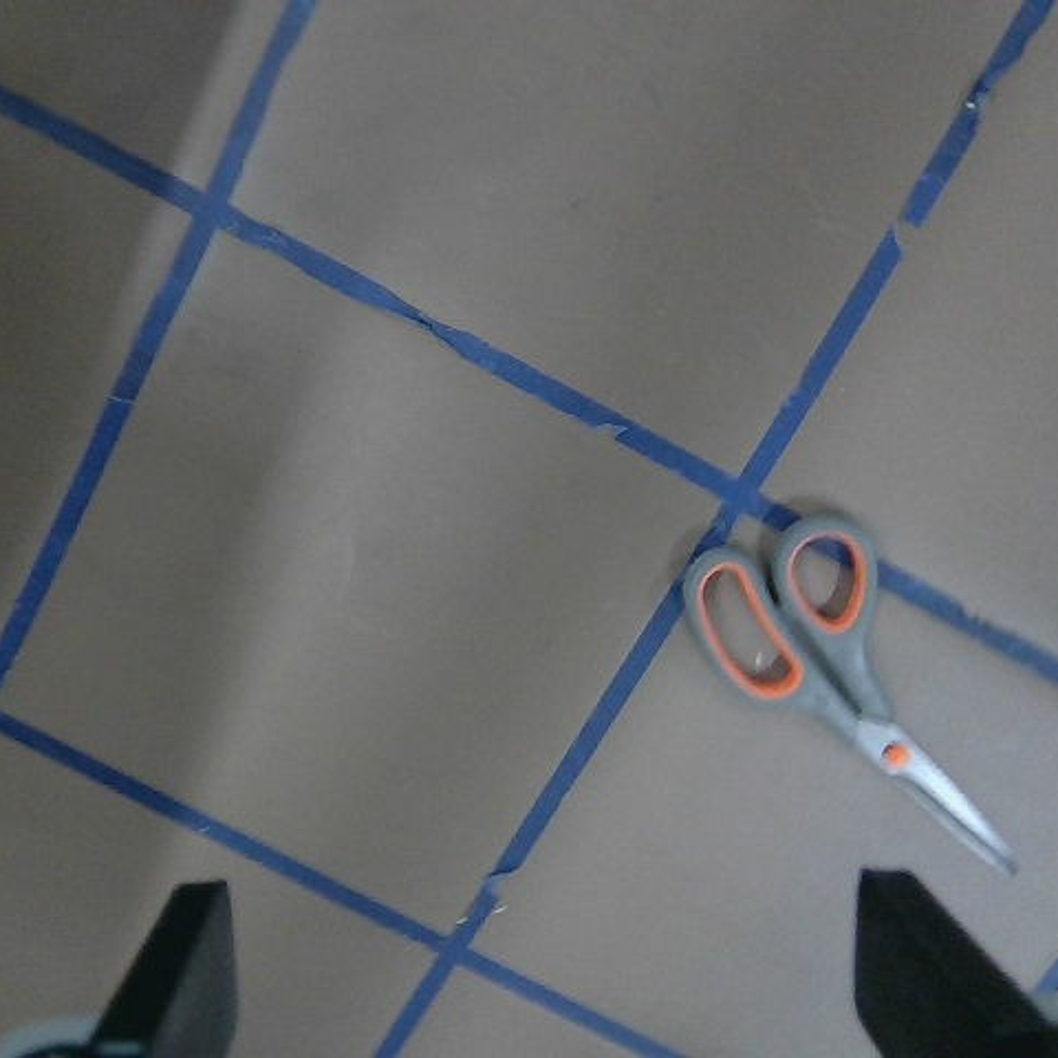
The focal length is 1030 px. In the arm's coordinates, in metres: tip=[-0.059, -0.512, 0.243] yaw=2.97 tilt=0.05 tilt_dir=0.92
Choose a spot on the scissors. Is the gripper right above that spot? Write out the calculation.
Scissors: pixel (821, 673)
Where the gripper would land: (506, 568)
Offset right in the image ~ 0.130 m
Offset up in the image ~ -0.046 m
Image right, in the arm's axes = (cos(yaw), sin(yaw)) = (cos(2.97), sin(2.97)) = (-0.985, 0.171)
Image up, in the arm's axes = (-sin(yaw), cos(yaw)) = (-0.171, -0.985)
Move = offset right * image right + offset up * image up = 0.130 * (-0.985, 0.171) + (-0.046) * (-0.171, -0.985) = (-0.120, 0.068) m
New position = tip + move = (-0.059, -0.512) + (-0.120, 0.068) = (-0.179, -0.444) m
Distance to move = sqrt((-0.120)**2 + 0.068**2) = 0.138 m
Lined up (within 0.02 m)? 0.138 >= 0.02, so no
